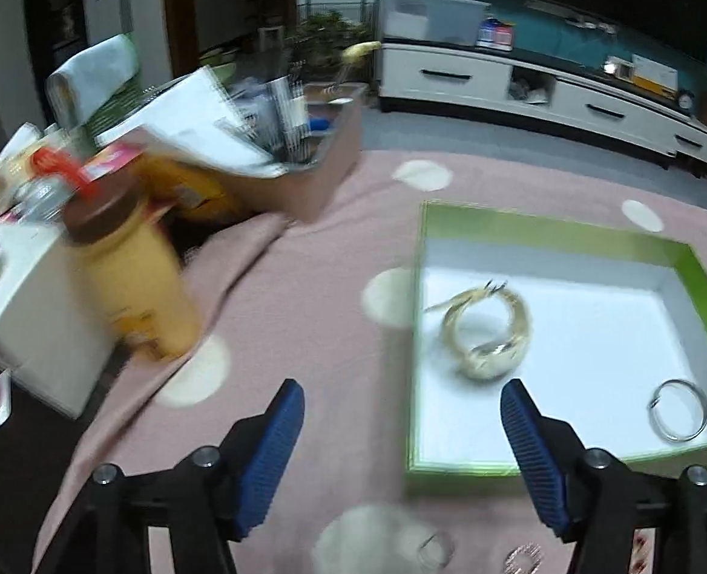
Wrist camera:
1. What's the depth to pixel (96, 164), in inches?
10.0
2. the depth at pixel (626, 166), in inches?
57.1
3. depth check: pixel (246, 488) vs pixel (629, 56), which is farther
pixel (629, 56)
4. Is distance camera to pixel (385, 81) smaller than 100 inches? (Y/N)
Y
